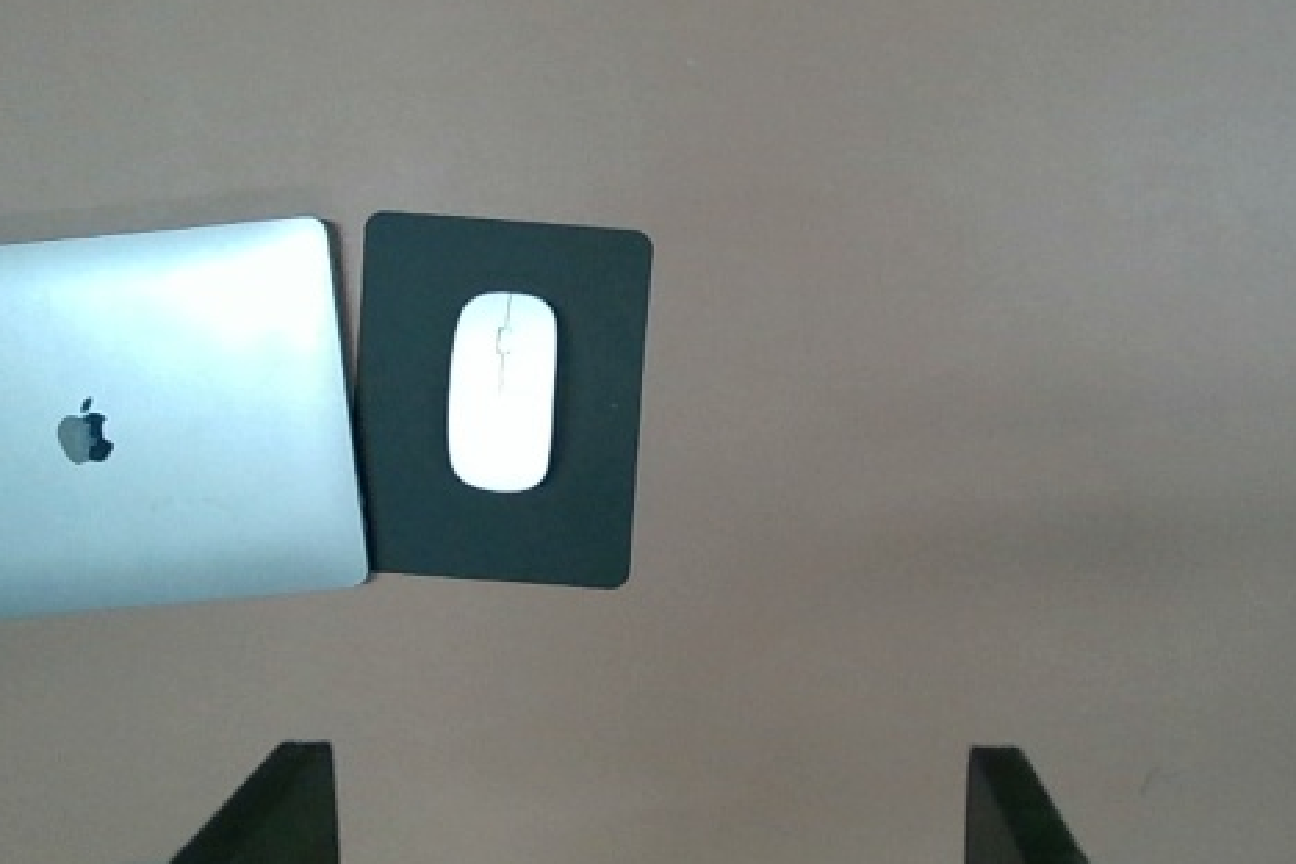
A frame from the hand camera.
> If a text caption were centered exactly between the white mouse and the laptop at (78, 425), on which side of the caption would the laptop be: left or right?
left
> With the origin at the laptop and x increasing to the right in the image, is the white mouse's x coordinate negative or positive?
positive
